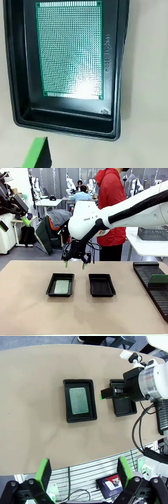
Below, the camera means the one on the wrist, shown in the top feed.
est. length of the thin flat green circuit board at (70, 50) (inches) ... 4.7
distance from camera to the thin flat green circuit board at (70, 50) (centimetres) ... 29.2
